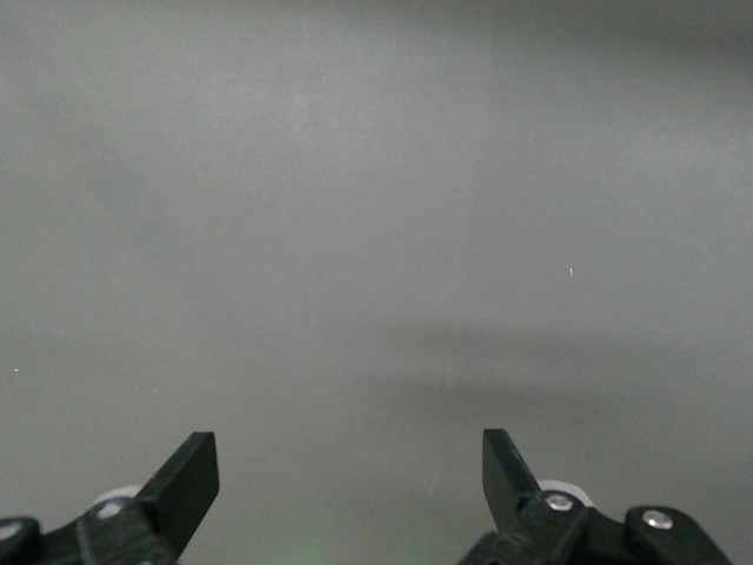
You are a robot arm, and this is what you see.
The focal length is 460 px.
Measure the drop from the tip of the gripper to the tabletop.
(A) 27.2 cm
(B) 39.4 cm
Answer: B
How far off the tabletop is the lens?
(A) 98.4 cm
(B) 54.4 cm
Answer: B
